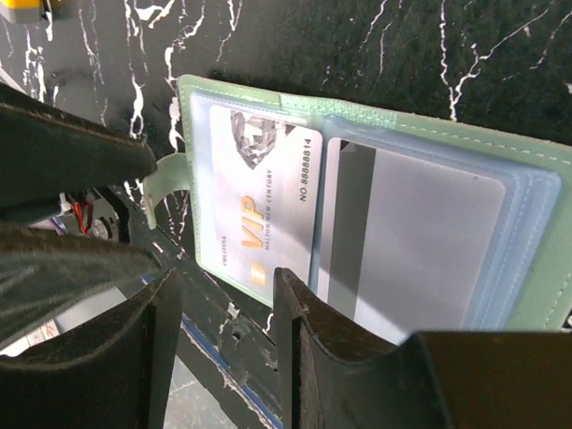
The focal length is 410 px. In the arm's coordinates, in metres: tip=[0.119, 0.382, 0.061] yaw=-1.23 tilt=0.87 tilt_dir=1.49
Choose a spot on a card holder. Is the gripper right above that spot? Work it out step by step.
Card holder: pixel (541, 209)
Spot straight below the gripper: (285, 242)
Offset right in the image ≈ 0.078 m
Offset up in the image ≈ 0.046 m
Image right, in the arm's axes = (cos(yaw), sin(yaw)) = (cos(-1.23), sin(-1.23)) = (0.334, -0.942)
Image up, in the arm's axes = (-sin(yaw), cos(yaw)) = (0.942, 0.334)
Move = offset right × image right + offset up × image up = 0.078 × (0.334, -0.942) + 0.046 × (0.942, 0.334) = (0.069, -0.058) m
Goal = tip + move = (0.119, 0.382) + (0.069, -0.058) = (0.188, 0.324) m
Distance to move = √(0.069² + (-0.058)²) = 0.090 m
Lined up (within 0.02 m)? 0.090 ≥ 0.02, so no
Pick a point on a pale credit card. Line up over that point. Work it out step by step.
Pale credit card: pixel (266, 150)
Spot straight below the gripper: (285, 242)
Offset right in the image ≈ -0.012 m
Offset up in the image ≈ 0.037 m
Image right, in the arm's axes = (cos(yaw), sin(yaw)) = (cos(-1.23), sin(-1.23)) = (0.334, -0.942)
Image up, in the arm's axes = (-sin(yaw), cos(yaw)) = (0.942, 0.334)
Move = offset right × image right + offset up × image up = -0.012 × (0.334, -0.942) + 0.037 × (0.942, 0.334) = (0.031, 0.024) m
Goal = tip + move = (0.119, 0.382) + (0.031, 0.024) = (0.150, 0.406) m
Distance to move = √(0.031² + 0.024²) = 0.039 m
Lined up before moving (within 0.02 m)? 0.039 ≥ 0.02, so no
